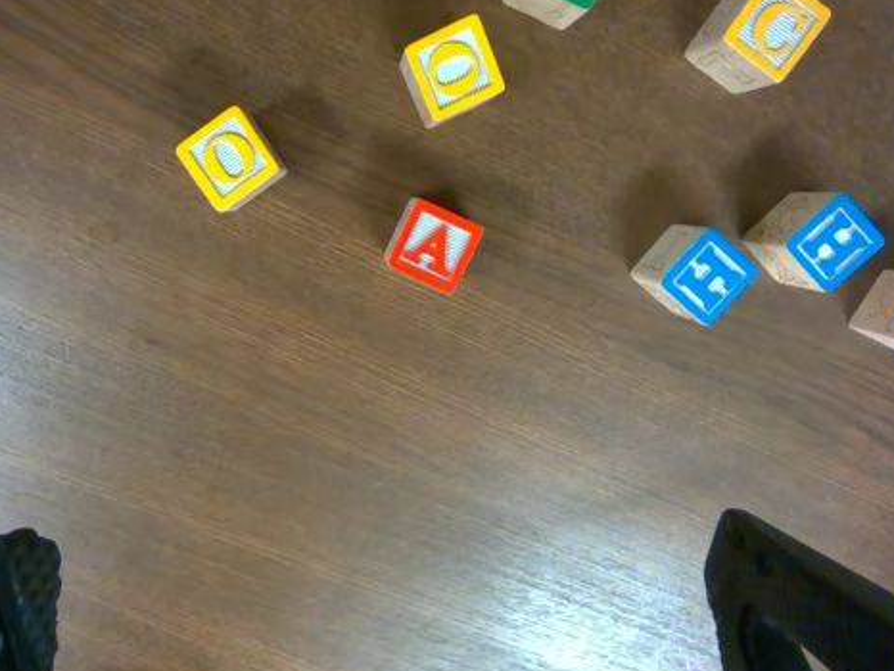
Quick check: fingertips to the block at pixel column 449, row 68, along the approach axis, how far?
18.6 cm

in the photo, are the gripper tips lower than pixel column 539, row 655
No

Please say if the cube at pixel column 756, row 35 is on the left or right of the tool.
Right

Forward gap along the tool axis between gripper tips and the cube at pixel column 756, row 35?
18.9 cm

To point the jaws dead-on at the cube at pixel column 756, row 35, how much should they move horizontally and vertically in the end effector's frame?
Right by 14.9 cm, up by 7.3 cm

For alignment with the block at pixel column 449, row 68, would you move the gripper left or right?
Right

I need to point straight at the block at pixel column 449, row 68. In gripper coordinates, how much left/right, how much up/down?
Right by 3.3 cm, up by 6.1 cm

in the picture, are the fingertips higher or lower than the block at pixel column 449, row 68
Lower

